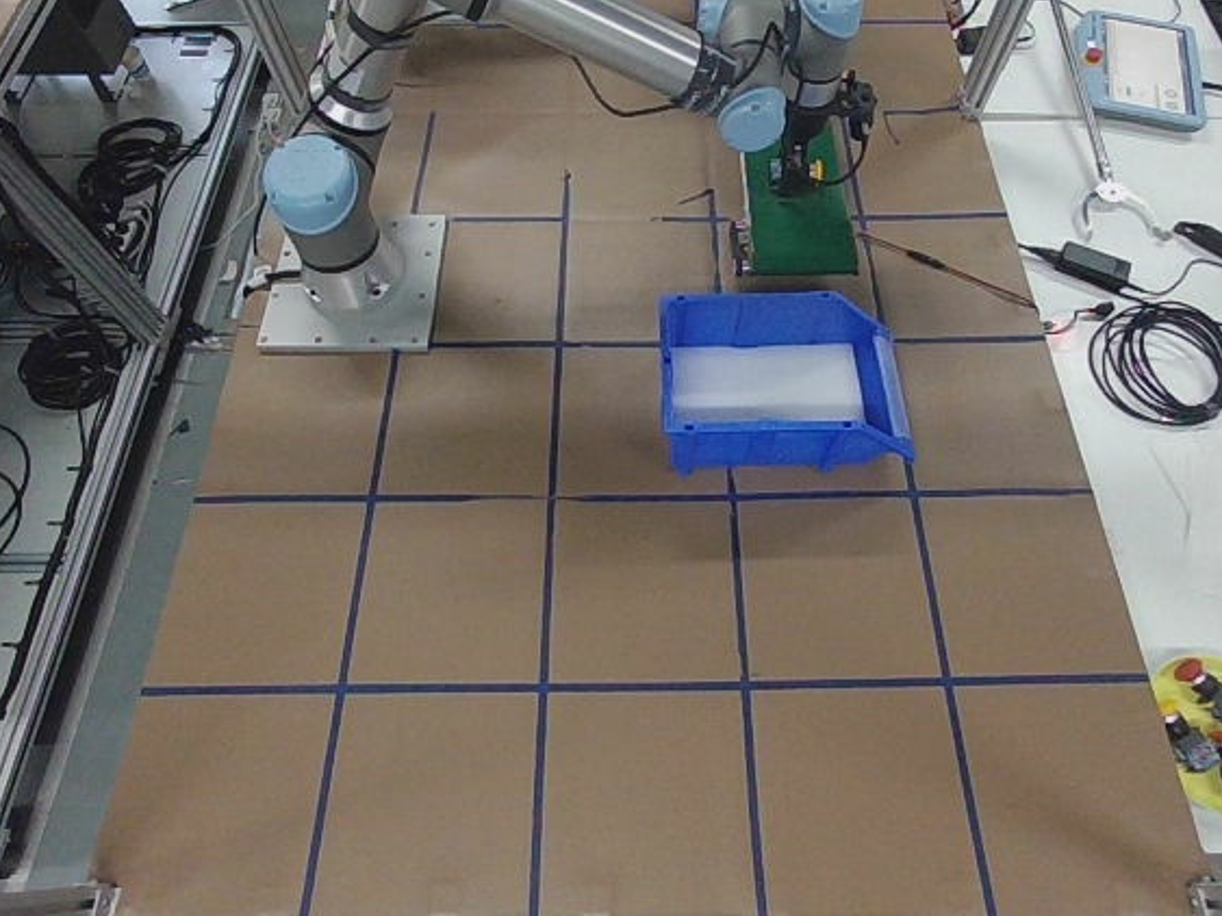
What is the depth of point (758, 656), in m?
0.960
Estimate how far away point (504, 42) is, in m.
1.512
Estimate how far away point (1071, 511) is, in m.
1.045
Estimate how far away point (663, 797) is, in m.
0.889
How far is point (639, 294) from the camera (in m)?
1.226
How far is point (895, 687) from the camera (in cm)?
93.9
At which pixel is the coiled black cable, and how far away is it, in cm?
(1118, 354), 124.4 cm
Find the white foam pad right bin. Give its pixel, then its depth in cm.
(713, 383), 111.4 cm
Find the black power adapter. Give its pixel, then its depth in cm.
(1084, 259), 132.7 cm
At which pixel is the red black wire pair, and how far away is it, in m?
(930, 263), 1.244 m
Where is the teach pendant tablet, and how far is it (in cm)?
(1144, 70), 152.7 cm
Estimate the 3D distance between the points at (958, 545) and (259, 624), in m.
0.879
